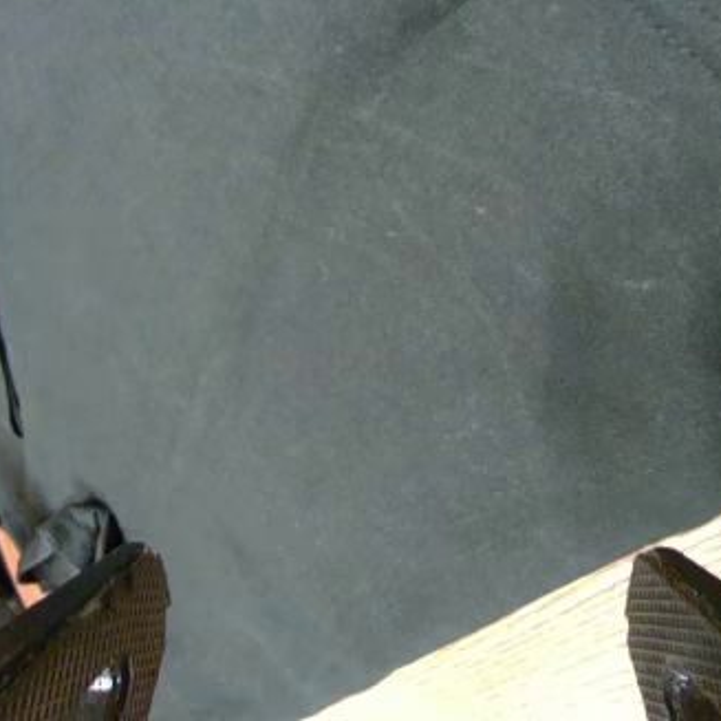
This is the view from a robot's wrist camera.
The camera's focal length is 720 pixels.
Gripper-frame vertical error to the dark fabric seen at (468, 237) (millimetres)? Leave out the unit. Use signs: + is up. 22
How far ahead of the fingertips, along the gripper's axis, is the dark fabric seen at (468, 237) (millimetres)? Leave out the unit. 82
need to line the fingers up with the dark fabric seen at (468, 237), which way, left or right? right
